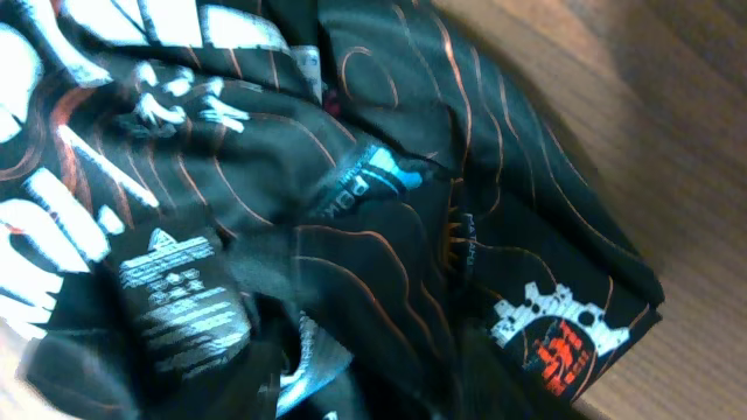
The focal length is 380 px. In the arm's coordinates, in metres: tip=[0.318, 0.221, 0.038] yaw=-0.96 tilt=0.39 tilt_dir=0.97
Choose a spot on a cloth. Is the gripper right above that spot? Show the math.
Cloth: at (315, 243)
Where the gripper would land: (377, 325)
Gap right in the picture ≈ -0.020 m
Gap up in the picture ≈ 0.022 m
Picture right, in the arm's axes = (cos(yaw), sin(yaw)) = (cos(-0.96), sin(-0.96)) = (0.574, -0.819)
Picture up, in the arm's axes = (-sin(yaw), cos(yaw)) = (0.819, 0.574)
Move = gap right × picture right + gap up × picture up = -0.020 × (0.574, -0.819) + 0.022 × (0.819, 0.574) = (0.007, 0.029) m
Target = tip + move = (0.318, 0.221) + (0.007, 0.029) = (0.325, 0.250) m
Distance to move = √(0.007² + 0.029²) = 0.030 m
Lined up (within 0.02 m)? 0.030 ≥ 0.02, so no
